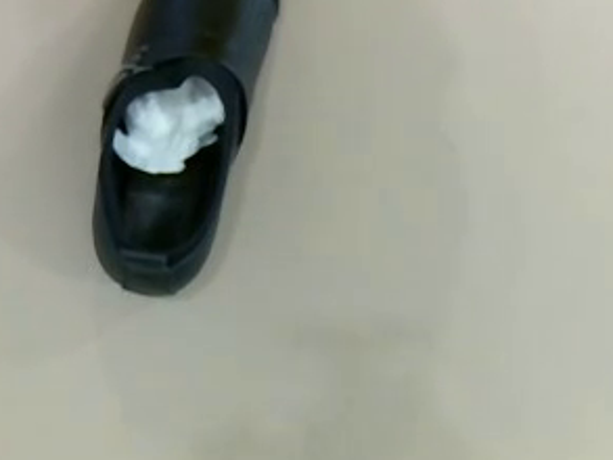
Camera-to-point at x=91, y=67 range?
[A] 13.7 cm [B] 48.4 cm [C] 25.7 cm
Answer: B
Is the point at x=193, y=245 less than 30 cm from the camera?
[A] Yes [B] No
Answer: B
Need depth of the point at x=256, y=289 from the camera.
[A] 169.0 cm [B] 48.4 cm [C] 315.6 cm [D] 90.5 cm
Answer: B
is the point at x=24, y=262 further away than 20 cm from cam
[A] Yes [B] No
Answer: A
Estimate how far from the lens the point at x=13, y=124 is.
[A] 103.5 cm [B] 21.6 cm [C] 47.3 cm [D] 226.4 cm
Answer: C
how about the point at x=270, y=454, is it farther than 19 cm from the camera
[A] No [B] Yes
Answer: B
Distance of the point at x=91, y=67 relative to the point at x=13, y=124?
[A] 12.7 cm [B] 6.3 cm [C] 25.5 cm
Answer: B
need distance the point at x=406, y=312 to the point at x=270, y=454
[A] 12.9 cm [B] 8.8 cm [C] 27.3 cm [D] 18.8 cm
Answer: A
